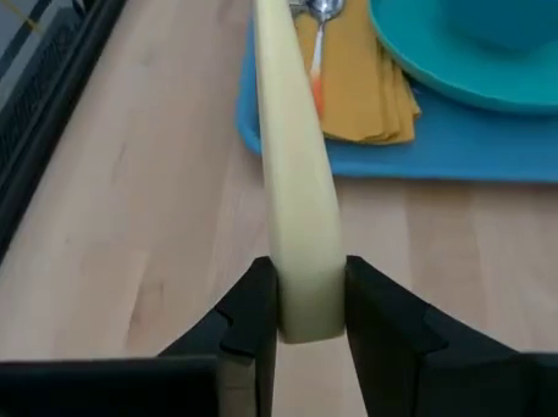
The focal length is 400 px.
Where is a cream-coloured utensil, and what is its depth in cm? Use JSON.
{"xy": [304, 217], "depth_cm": 10.5}
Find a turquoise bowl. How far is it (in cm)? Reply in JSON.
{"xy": [515, 12], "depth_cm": 30.1}
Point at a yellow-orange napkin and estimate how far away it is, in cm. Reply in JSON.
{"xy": [371, 110], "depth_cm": 32.8}
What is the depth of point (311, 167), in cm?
11.0
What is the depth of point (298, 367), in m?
0.248
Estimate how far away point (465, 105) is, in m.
0.339
